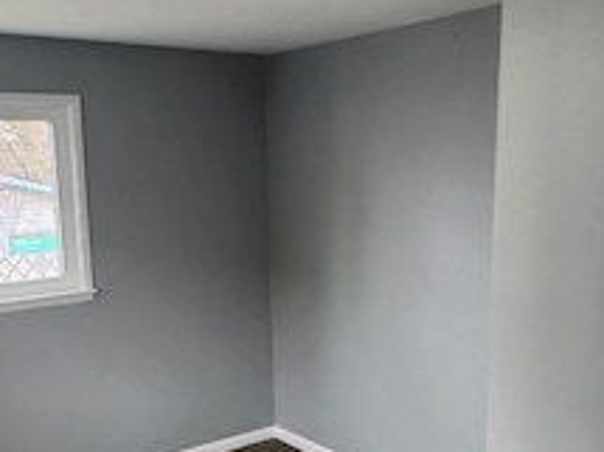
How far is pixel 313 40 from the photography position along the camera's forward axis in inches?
144

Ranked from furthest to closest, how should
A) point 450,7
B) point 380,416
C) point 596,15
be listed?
point 380,416, point 450,7, point 596,15

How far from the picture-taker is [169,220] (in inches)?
152

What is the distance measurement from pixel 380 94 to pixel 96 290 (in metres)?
1.61

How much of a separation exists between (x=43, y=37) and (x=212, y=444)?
2.25 meters

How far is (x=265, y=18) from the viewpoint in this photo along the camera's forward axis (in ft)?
10.1

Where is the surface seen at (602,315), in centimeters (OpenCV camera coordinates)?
(62, 19, 163)

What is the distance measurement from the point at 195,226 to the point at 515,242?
2.40 metres

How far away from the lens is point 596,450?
1.66 metres

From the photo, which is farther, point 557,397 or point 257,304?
point 257,304

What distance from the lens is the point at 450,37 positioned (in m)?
3.18

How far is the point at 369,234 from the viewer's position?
3.65 m

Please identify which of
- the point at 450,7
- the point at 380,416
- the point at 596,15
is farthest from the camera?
the point at 380,416

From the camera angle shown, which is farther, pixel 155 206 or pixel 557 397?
pixel 155 206

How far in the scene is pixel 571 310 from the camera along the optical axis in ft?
5.53

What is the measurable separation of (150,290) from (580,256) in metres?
2.55

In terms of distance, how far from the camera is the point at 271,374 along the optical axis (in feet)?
14.2

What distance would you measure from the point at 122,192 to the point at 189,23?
37.0 inches

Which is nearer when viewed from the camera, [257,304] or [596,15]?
[596,15]

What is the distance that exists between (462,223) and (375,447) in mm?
1272

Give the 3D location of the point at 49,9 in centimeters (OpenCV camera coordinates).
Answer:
(-92, -78, 279)

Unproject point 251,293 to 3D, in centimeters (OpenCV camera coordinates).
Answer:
(-29, 38, 418)

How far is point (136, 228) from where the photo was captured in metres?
3.74
